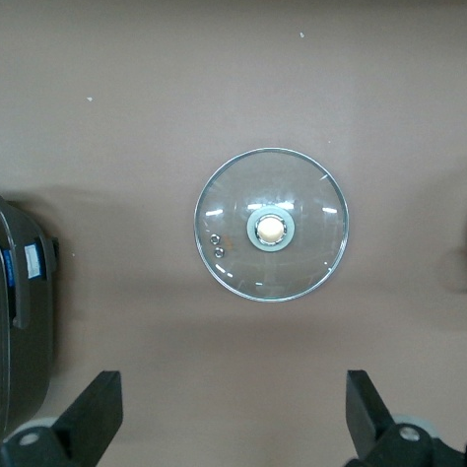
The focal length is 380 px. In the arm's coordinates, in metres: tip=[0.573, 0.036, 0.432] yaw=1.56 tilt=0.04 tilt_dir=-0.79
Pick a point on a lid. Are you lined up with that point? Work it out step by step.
Lid: at (272, 211)
Going straight down, the gripper lands at: (260, 242)
Gap right in the picture ≈ 0.018 m
Gap up in the picture ≈ 0.047 m
Picture right, in the arm's axes = (cos(yaw), sin(yaw)) = (cos(1.56), sin(1.56)) = (0.011, 1.000)
Picture up, in the arm's axes = (-sin(yaw), cos(yaw)) = (-1.000, 0.011)
Move = gap right * picture right + gap up * picture up = 0.018 * (0.011, 1.000) + 0.047 * (-1.000, 0.011) = (-0.047, 0.019) m
Goal = tip + move = (0.573, 0.036) + (-0.047, 0.019) = (0.526, 0.055) m
Length of the move = sqrt((-0.047)^2 + 0.019^2) = 0.051 m
Lined up (within 0.02 m)? 0.051 >= 0.02, so no
